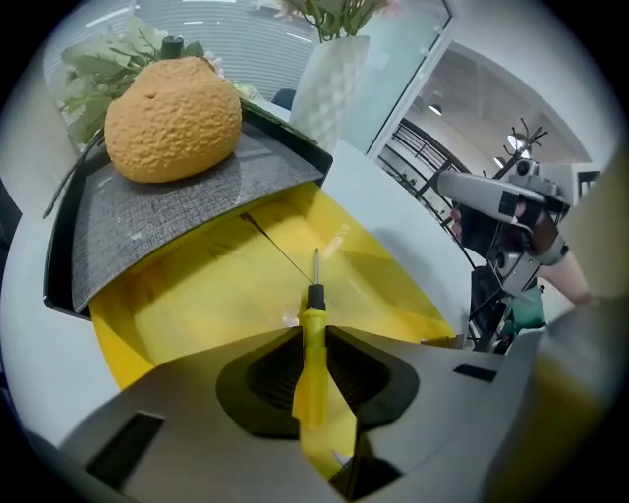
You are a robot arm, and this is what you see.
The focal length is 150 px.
depth reading for the yellow container seen at 198,296: 9.5 cm
point 201,277 camera depth: 10.1 cm
closer: point 398,190 or the screwdriver seen at 313,306: the screwdriver seen at 313,306
distance from camera to point 391,178: 35.2 cm
point 426,251 vs point 248,162 farther: point 426,251
camera range to point 182,290: 9.1 cm
